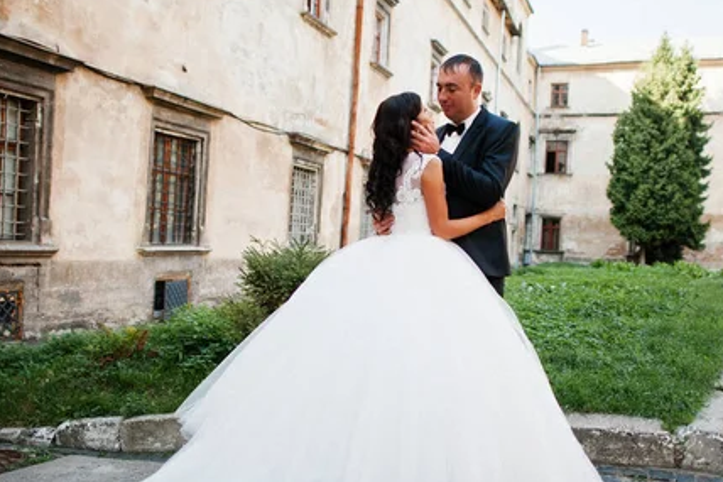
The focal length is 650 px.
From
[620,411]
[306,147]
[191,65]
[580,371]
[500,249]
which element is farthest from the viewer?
[306,147]

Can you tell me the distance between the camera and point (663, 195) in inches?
1063

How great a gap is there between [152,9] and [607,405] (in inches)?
276

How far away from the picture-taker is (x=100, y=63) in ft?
24.4

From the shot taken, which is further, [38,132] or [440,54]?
[440,54]

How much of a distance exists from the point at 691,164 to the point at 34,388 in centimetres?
2817

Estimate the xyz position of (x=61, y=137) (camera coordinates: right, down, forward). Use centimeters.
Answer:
(-322, -111, 700)

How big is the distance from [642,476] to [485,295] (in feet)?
5.18

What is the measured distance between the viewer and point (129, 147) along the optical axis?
7.95 meters

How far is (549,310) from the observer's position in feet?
27.5

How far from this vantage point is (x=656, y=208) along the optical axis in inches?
1066

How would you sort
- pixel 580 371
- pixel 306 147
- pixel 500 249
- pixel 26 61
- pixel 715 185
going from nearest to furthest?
pixel 500 249 → pixel 580 371 → pixel 26 61 → pixel 306 147 → pixel 715 185

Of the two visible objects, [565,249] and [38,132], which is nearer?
[38,132]

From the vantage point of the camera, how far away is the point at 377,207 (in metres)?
3.04

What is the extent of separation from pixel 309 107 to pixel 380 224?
9.17 metres

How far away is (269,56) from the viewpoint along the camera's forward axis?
1058cm

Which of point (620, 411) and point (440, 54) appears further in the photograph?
point (440, 54)

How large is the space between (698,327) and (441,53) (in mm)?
13498

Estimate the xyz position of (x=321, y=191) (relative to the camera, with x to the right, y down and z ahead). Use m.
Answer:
(-0.78, -0.96, 12.69)

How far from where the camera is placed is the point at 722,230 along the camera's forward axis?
29.6 m

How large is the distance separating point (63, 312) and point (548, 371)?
517cm

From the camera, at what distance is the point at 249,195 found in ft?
34.2

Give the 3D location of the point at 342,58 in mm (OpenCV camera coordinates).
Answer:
(-388, -3683, 13077)
